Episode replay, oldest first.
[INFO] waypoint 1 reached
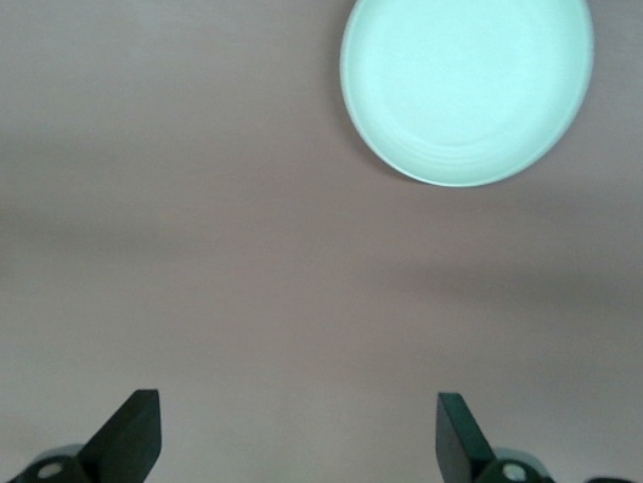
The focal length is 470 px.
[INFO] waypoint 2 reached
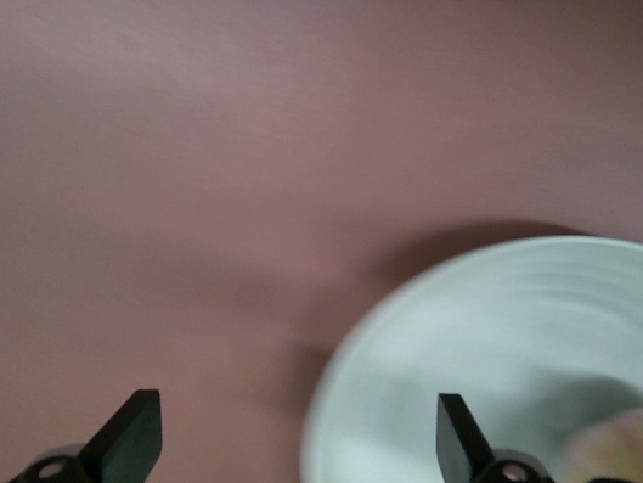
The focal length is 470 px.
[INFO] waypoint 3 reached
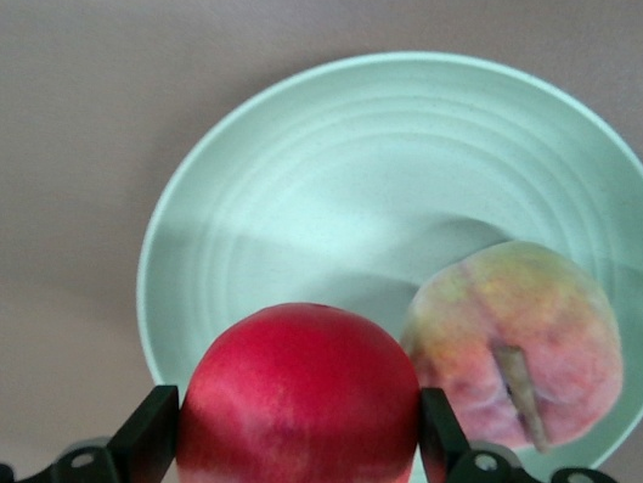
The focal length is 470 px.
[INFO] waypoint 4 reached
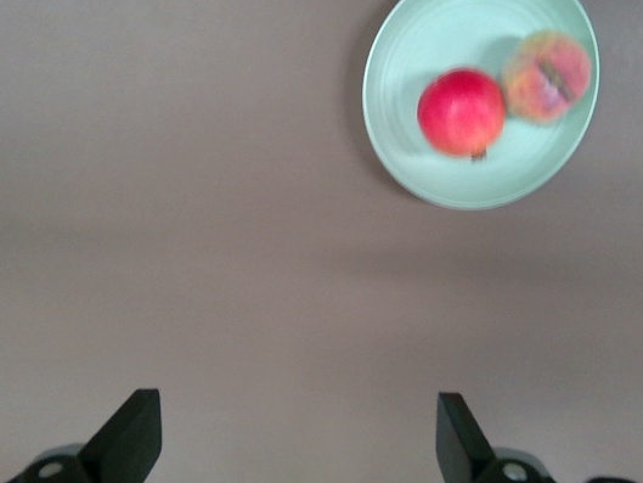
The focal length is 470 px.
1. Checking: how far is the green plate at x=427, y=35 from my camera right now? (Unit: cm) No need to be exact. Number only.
44
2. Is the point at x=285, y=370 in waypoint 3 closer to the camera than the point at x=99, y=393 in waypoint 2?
Yes.
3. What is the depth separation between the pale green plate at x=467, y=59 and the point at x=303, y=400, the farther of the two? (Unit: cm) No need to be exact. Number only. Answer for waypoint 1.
15
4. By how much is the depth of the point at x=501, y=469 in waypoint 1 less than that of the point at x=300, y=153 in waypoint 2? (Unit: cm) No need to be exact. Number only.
12
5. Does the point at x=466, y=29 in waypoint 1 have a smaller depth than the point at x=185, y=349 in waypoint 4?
Yes.
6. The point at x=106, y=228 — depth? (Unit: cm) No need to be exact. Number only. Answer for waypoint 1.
54
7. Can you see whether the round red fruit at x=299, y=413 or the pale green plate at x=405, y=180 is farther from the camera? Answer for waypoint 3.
pale green plate
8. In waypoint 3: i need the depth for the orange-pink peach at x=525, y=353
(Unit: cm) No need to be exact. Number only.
16
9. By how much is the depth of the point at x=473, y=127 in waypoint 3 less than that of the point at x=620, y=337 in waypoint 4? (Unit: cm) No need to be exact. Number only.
37
